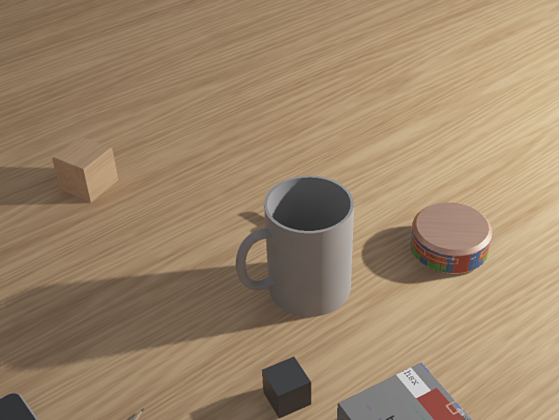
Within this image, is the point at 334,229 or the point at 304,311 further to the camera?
the point at 304,311

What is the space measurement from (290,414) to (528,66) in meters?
0.693

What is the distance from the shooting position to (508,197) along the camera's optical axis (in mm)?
975

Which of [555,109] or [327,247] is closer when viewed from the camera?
[327,247]

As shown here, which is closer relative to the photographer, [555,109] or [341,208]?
[341,208]

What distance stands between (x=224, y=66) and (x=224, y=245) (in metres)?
0.392

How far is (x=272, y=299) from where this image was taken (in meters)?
0.859

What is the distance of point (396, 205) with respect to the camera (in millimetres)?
970

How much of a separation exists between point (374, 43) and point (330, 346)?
603 mm

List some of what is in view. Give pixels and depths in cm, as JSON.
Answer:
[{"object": "can", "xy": [451, 238], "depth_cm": 87.2}, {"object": "cube", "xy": [86, 169], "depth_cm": 96.1}]

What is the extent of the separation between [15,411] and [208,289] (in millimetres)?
229

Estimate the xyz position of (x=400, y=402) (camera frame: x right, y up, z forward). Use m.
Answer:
(0.104, -0.165, 0.712)

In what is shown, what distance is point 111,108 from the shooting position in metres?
1.146

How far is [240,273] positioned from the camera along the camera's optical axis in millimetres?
810

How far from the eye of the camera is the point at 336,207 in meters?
0.841

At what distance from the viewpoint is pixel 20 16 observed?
136.7 cm

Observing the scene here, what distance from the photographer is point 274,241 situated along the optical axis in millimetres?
796

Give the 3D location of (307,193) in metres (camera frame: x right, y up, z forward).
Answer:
(0.028, 0.017, 0.844)
